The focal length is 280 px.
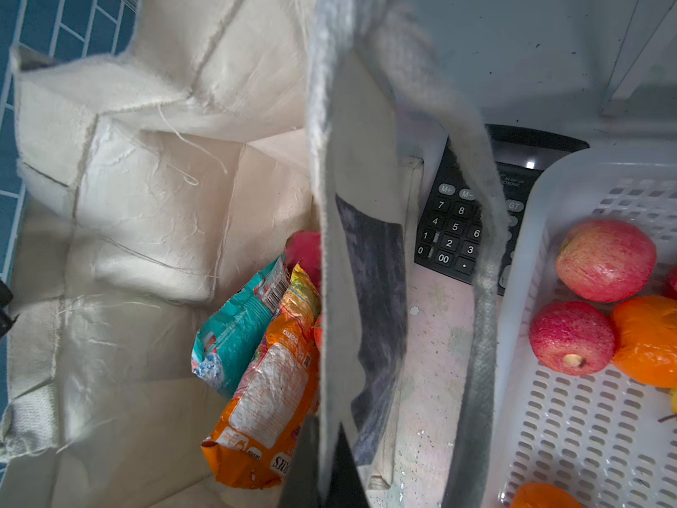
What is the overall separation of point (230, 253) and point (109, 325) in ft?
0.356

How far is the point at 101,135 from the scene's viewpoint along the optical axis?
0.458ft

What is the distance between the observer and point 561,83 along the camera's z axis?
32.1 cm

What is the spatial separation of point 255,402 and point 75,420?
0.139 metres

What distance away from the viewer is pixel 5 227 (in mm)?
438

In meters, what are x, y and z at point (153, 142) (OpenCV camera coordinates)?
(-0.105, -0.059, 0.158)

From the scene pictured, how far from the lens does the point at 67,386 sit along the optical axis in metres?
0.187

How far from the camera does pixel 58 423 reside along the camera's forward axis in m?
0.176

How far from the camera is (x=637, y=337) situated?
22.5 centimetres

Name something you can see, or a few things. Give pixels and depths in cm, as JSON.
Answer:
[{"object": "black calculator", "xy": [455, 229], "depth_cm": 32.1}]

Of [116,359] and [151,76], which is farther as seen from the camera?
[116,359]

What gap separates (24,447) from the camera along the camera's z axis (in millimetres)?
166

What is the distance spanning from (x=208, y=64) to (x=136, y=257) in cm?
16.4

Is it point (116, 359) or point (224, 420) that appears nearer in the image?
point (224, 420)

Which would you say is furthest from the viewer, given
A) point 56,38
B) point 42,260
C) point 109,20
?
point 109,20

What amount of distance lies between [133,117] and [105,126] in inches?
0.79

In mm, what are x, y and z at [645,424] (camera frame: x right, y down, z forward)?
(261, 137, 258)

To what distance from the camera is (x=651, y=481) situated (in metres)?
0.251
